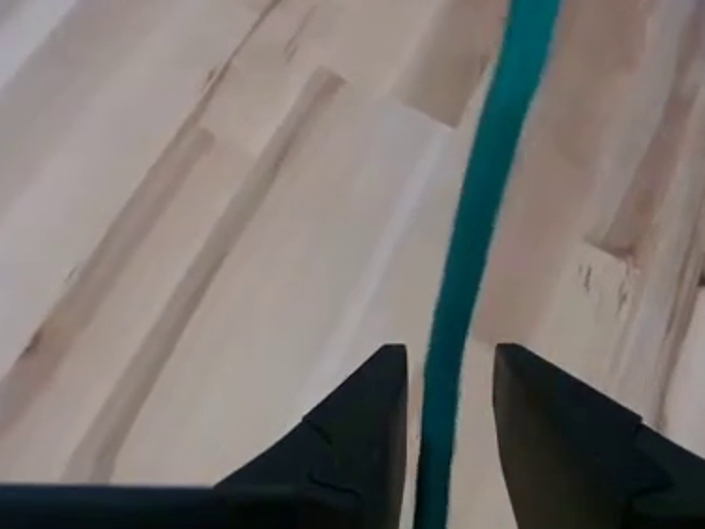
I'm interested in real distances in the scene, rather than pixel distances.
Q: What is the Euclidean distance between point column 445, row 119 and point column 340, row 79? Tell me briefly.
A: roughly 0.065m
Q: Tell me the distance from the camera to point column 445, row 119. Tell me briefly.
A: Point column 445, row 119 sits about 0.355m away.
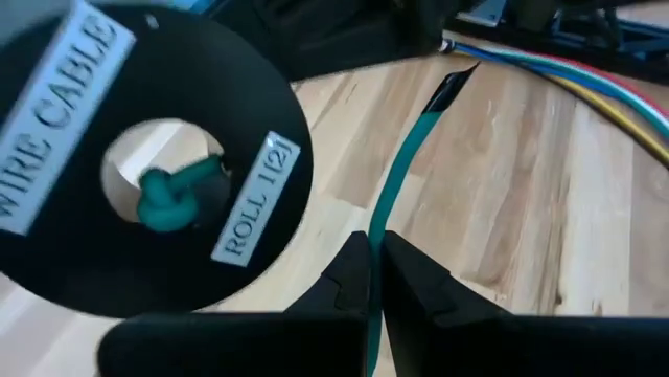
Q: What is the Euclidean distance between point column 516, row 89 and point column 395, row 324? Tell me briefly.
A: roughly 0.381m
Q: Tell me the distance from the camera to point column 516, row 89. Tell me briefly.
A: Point column 516, row 89 sits about 0.379m away.
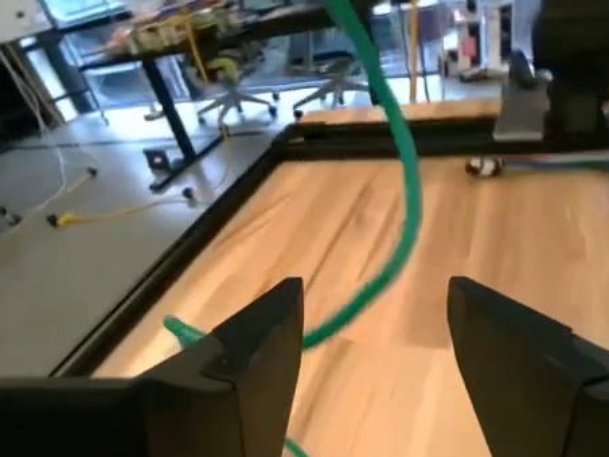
Q: What is the Euclidean distance between point column 175, row 118 and point column 346, row 170? Tell me briefly.
A: roughly 2.609m
Q: Tell me the distance from the camera to point column 180, row 7. Tell me briefly.
A: Point column 180, row 7 sits about 2.141m away.
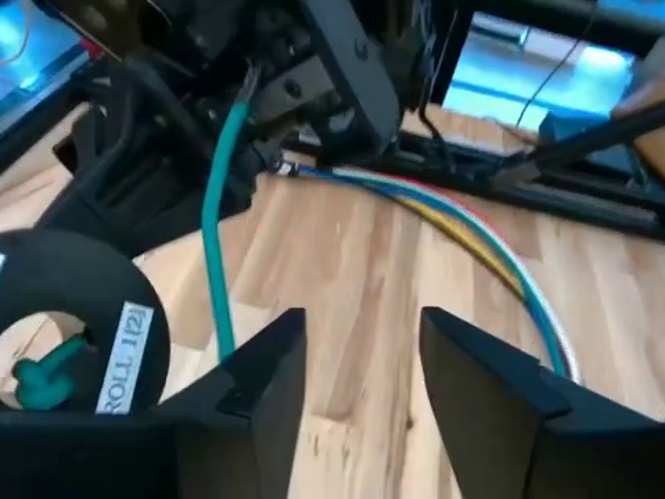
Q: What is the Euclidean distance between point column 295, row 36 and point column 219, row 406? Tell me briefly.
A: roughly 0.111m
Q: Tell me the distance from the camera to point column 522, row 365. Tell me briefly.
A: Point column 522, row 365 sits about 0.075m away.
